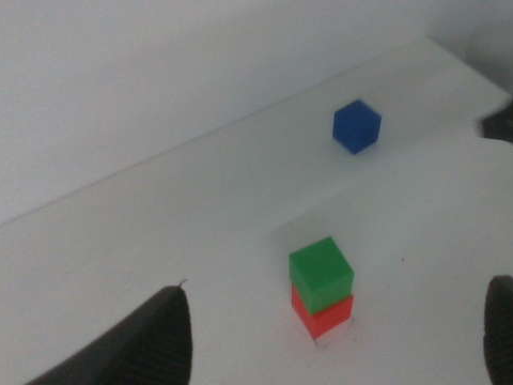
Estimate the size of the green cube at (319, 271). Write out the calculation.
True size ≈ 6.8 cm
Edges: (307, 246), (335, 303)
Size in the image = √((335 − 307)² + (303 − 246)²) = 64 px
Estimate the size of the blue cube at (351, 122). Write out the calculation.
True size ≈ 7.1 cm
Edges: (338, 110), (373, 141)
Size in the image = √((373 − 338)² + (141 − 110)²) = 47 px
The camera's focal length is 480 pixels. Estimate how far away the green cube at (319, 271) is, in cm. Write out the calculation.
Depth = focal length × true size / size in the image = 480 × 6.8 / 64 = 51.0 cm
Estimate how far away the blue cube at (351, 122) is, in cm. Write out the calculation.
Depth = focal length × true size / size in the image = 480 × 7.1 / 47 = 72.5 cm
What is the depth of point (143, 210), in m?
0.67
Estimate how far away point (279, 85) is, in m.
0.80
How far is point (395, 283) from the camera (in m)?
0.60
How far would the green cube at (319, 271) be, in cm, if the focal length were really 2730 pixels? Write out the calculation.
Depth = focal length × true size / size in the image = 2730 × 6.8 / 64 = 290.1 cm
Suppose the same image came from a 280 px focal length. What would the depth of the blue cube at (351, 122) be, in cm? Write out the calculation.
Depth = focal length × true size / size in the image = 280 × 7.1 / 47 = 42.3 cm
